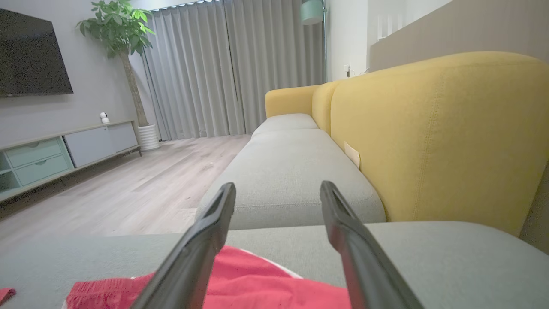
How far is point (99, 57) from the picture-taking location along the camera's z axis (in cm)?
265.6

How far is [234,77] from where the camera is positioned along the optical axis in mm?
3489

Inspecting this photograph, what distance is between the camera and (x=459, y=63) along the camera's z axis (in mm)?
422

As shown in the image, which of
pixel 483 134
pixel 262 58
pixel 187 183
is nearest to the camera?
pixel 483 134

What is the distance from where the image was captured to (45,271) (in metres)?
0.35

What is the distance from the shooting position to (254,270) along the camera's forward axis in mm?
279

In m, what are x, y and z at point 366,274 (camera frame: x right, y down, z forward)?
(0.028, 0.031, 0.064)

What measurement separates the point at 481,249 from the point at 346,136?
79.2 cm

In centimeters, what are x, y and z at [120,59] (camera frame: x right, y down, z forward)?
(-225.2, -164.4, 300.4)

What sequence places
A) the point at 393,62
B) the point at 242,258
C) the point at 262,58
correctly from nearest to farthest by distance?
the point at 242,258 < the point at 393,62 < the point at 262,58

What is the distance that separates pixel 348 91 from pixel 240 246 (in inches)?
38.36

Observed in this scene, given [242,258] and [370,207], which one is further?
[370,207]

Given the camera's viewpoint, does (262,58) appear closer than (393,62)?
No

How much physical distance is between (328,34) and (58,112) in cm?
337.5

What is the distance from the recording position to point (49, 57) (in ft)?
6.41

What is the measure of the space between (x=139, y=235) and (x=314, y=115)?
6.882 feet

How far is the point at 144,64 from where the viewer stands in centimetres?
347.4

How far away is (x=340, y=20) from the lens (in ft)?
7.31

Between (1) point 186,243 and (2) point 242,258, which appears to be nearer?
(1) point 186,243

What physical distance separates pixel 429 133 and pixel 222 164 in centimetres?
188.6

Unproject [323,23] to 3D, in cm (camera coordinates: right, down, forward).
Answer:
(73.4, -224.2, 315.5)

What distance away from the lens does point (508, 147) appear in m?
0.42

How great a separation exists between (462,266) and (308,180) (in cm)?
42.1
